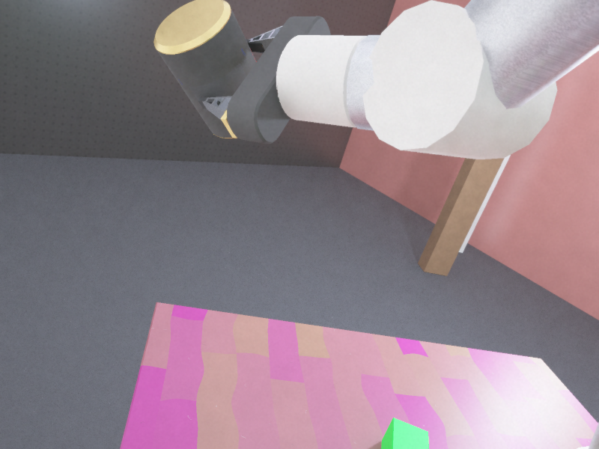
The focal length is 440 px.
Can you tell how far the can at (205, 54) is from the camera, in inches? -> Looks like 14.5 inches.
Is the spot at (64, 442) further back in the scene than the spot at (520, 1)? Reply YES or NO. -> YES
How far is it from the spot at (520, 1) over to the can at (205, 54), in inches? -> Somewhere around 9.5 inches.
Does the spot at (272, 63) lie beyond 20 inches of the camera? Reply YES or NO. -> NO
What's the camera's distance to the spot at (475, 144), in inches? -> That's 11.6 inches.
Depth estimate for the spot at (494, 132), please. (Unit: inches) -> Maybe 11.3 inches.
